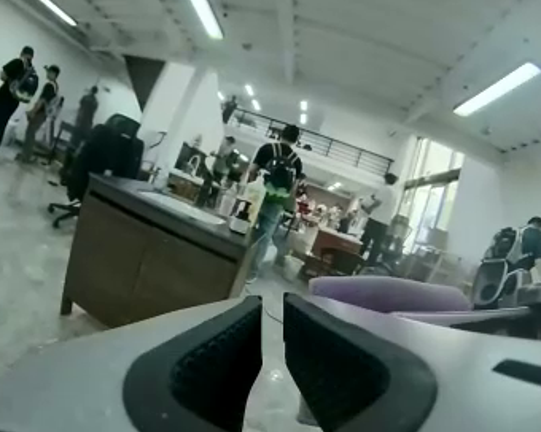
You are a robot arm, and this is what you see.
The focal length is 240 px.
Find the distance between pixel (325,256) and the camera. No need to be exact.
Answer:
279cm.
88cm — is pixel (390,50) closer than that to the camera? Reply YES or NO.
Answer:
NO.
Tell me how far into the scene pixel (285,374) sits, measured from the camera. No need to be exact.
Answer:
136cm.
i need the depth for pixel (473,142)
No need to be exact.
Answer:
305cm.
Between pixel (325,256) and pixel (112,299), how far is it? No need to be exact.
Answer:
227cm.
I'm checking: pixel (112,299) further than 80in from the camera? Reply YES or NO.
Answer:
NO.
